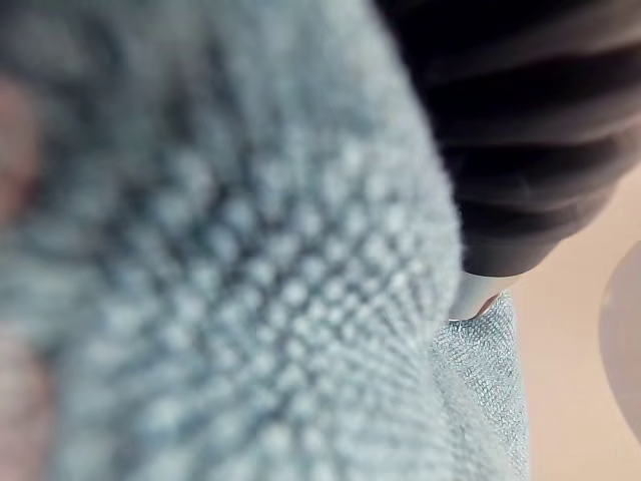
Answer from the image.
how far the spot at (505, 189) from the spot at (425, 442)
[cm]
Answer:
5.7 cm
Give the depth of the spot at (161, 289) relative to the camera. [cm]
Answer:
3.2 cm
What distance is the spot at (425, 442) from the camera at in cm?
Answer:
6.0 cm
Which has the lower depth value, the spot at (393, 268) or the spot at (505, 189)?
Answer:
the spot at (505, 189)
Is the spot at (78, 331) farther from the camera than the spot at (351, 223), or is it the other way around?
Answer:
the spot at (351, 223)
